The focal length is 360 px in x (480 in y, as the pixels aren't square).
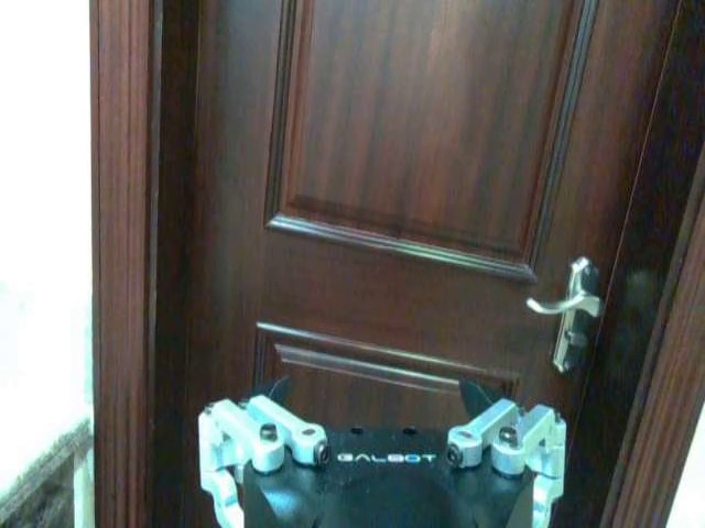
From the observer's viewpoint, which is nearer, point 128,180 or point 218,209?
point 128,180

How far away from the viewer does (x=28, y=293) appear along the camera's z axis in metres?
0.451

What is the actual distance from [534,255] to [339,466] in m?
0.512

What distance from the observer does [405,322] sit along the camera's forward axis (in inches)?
22.60

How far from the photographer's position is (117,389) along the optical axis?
1.598ft

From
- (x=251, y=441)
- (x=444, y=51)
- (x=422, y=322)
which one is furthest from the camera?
(x=422, y=322)

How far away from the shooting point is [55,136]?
431mm

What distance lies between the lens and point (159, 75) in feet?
1.428

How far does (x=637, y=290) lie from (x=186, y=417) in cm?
70.5

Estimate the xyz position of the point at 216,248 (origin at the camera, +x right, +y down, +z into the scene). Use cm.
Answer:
(-21.8, -2.4, 55.9)

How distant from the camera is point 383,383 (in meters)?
0.589

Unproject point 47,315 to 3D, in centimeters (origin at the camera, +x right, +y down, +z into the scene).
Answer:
(-39.3, 4.5, 45.4)

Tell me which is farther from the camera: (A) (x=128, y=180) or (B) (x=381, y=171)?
(B) (x=381, y=171)

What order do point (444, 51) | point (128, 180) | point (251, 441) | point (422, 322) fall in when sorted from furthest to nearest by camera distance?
point (422, 322) → point (444, 51) → point (128, 180) → point (251, 441)

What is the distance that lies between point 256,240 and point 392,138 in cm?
23.9

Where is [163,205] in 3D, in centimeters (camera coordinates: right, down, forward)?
(-25.5, -6.3, 47.3)

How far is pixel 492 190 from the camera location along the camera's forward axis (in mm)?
541

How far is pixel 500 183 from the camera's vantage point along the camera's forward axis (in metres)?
0.539

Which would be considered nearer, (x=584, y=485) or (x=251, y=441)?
(x=251, y=441)

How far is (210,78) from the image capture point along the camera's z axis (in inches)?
20.35

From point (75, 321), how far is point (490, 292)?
1.904 ft

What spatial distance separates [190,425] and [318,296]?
0.276 meters

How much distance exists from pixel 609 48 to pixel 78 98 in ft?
2.283
